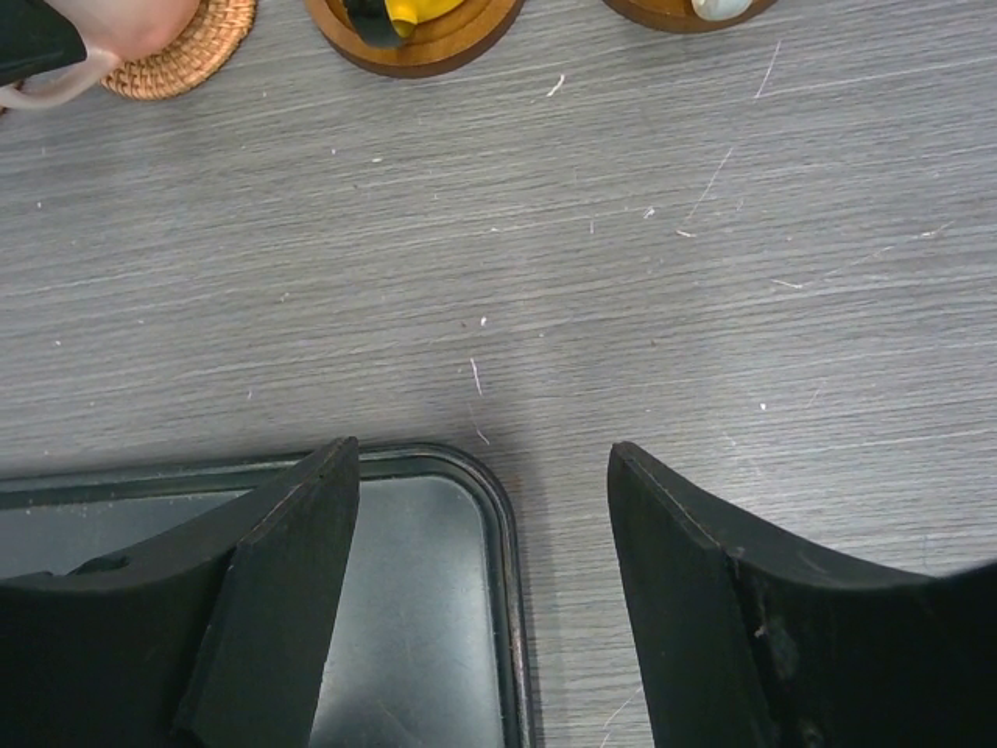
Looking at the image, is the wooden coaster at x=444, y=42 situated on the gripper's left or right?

left

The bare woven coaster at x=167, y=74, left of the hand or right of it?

left

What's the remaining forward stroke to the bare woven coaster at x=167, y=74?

218 millimetres

